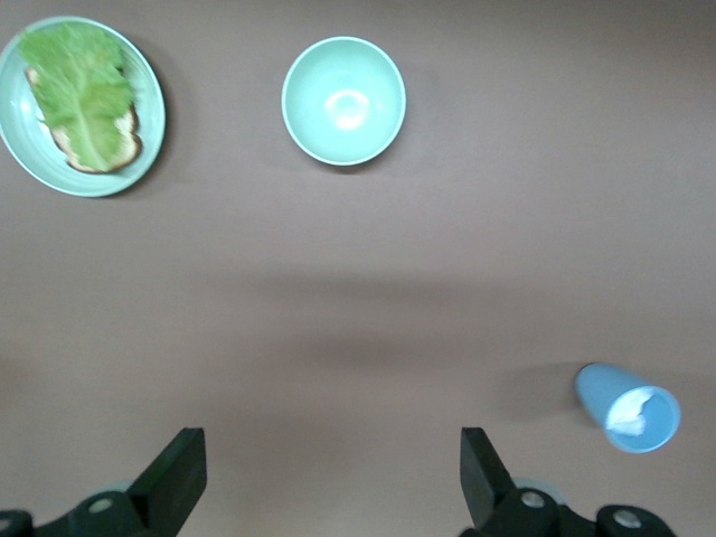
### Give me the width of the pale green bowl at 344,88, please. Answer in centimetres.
13.6

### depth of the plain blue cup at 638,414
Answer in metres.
0.525

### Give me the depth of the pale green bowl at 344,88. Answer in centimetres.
50.4

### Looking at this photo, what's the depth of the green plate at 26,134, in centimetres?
52.1

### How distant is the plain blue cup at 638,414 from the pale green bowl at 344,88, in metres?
0.529

